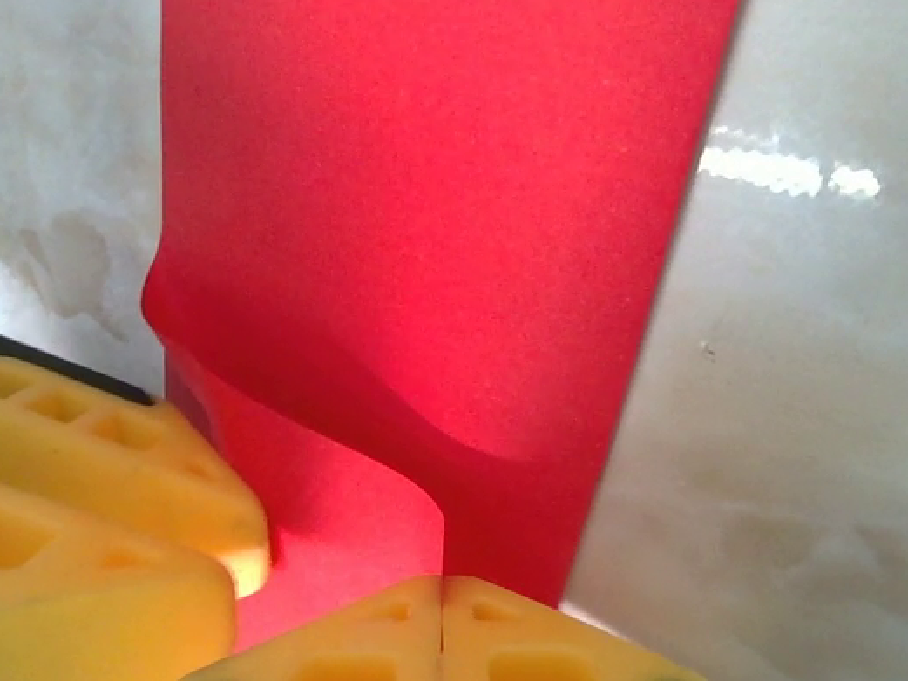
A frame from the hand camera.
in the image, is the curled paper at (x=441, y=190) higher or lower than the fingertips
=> higher
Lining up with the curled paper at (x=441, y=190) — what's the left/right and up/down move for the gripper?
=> 0.0 cm to the left and 5.2 cm up
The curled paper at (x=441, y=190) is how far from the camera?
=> approximately 9.1 cm
